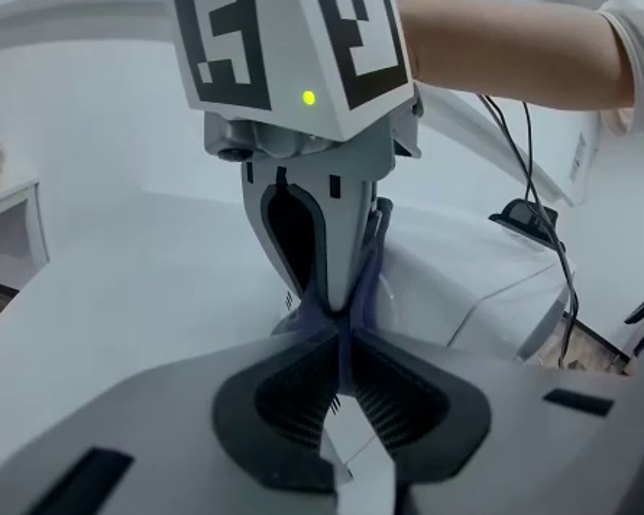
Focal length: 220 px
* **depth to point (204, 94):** 7.6 cm.
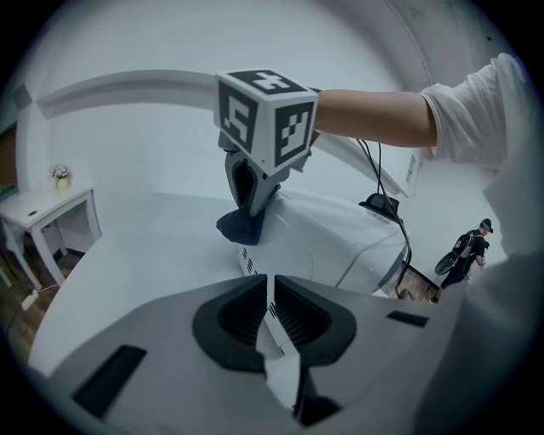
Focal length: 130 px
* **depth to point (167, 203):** 61.1 cm.
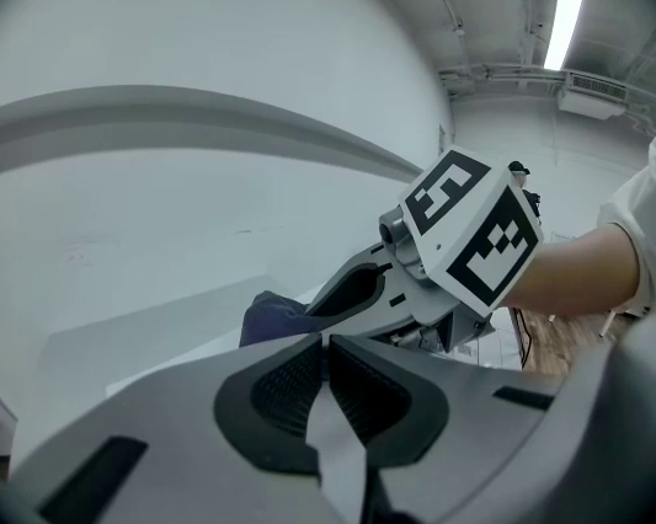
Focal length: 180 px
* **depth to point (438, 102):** 171.7 cm.
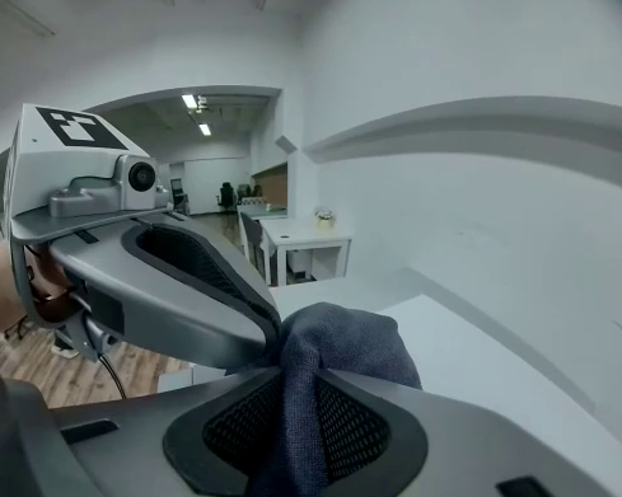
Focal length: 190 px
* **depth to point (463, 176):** 68.5 cm.
